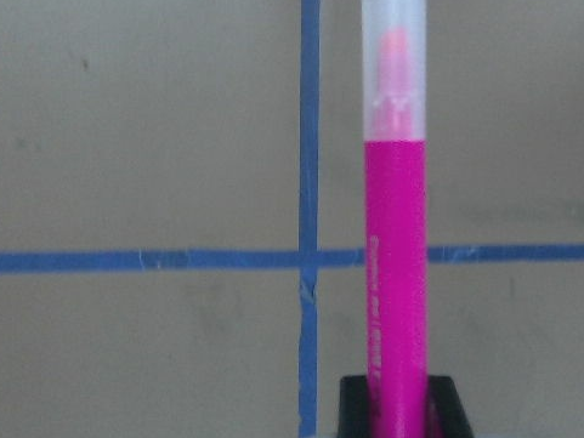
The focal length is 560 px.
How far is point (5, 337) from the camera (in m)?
0.27
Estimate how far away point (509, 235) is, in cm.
31.7
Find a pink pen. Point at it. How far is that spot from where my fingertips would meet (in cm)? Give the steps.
Where the fingertips would meet: at (396, 412), depth ≈ 16.0 cm
Pink pen: at (393, 7), depth ≈ 13.7 cm
Forward = object depth - fingertip depth = 13.7 - 16.0 = -2.3 cm
Right of the fingertips ≈ -0.2 cm
Down from the fingertips ≈ -10.7 cm
Straight-line distance = √(forward² + right² + down²) = √((-2.3)² + (-0.2)² + (-10.7)²) = 10.9 cm
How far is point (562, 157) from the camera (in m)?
0.32
